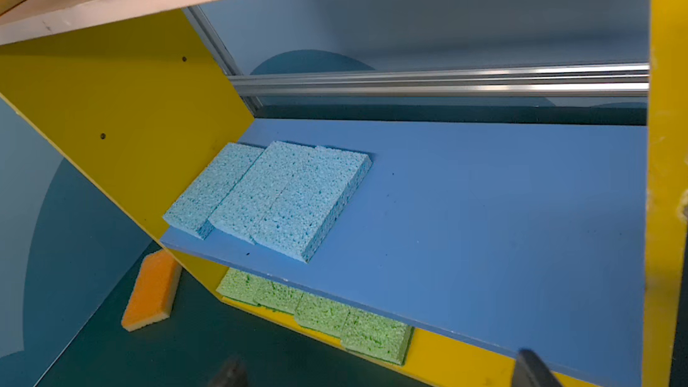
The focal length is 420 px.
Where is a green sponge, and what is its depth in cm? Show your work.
Pixel: (374, 336)
Edges: (345, 327), (408, 346)
Size in pixels = √((408 - 345)² + (346 - 327)²) = 66 px
Real size ≈ 7.3 cm
Depth = focal length × real size / size in pixels = 420 × 7.3 / 66 = 46.5 cm
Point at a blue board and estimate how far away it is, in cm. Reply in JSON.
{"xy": [487, 236], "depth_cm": 34.5}
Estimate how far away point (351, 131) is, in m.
0.509
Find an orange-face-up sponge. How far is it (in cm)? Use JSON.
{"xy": [151, 299], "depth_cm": 63.6}
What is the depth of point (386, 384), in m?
0.437
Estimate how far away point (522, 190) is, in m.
0.361
